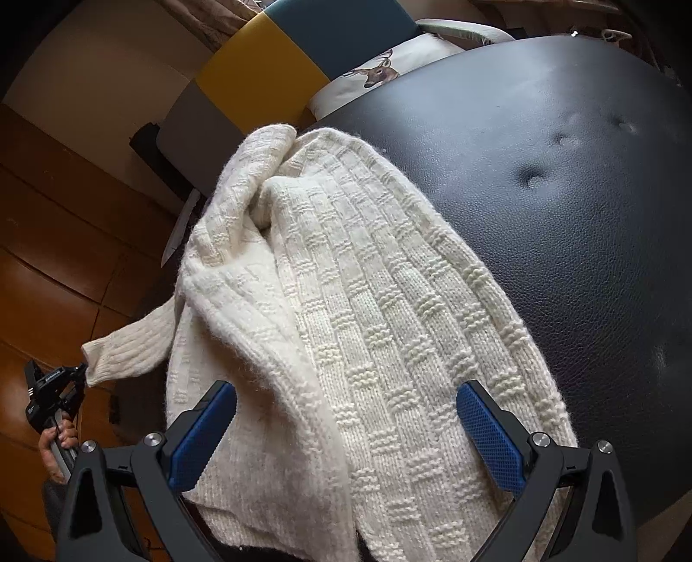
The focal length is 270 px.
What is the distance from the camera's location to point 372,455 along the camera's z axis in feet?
0.36

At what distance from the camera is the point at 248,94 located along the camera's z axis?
26.45 inches

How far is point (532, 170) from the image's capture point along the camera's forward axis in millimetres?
131

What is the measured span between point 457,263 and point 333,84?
2.548 ft

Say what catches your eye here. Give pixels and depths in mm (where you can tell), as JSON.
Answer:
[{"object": "black tufted counter", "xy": [584, 195]}, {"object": "sleeve", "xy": [126, 350]}, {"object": "deer-print cushion", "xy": [381, 71]}, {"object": "wooden floor", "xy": [52, 260]}, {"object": "cream knit sweater", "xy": [381, 311], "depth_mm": 146}]

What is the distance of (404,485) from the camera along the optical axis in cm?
9.6

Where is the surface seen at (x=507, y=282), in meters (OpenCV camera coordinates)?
(0.087, -0.011, 0.122)

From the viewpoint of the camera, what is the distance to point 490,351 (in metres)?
0.11

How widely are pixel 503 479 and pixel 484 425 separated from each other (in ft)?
0.08

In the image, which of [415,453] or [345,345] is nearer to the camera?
[415,453]

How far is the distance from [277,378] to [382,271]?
0.09m

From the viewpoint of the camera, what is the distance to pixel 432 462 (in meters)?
0.10

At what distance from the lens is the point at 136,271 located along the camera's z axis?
111.1 cm

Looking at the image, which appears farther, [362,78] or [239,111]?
[239,111]

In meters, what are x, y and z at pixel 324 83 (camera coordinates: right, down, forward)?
(-0.066, -0.724, 0.657)

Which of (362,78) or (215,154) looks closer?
(362,78)

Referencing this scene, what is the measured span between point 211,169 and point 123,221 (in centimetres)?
73.4

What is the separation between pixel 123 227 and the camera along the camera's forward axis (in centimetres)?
108.3
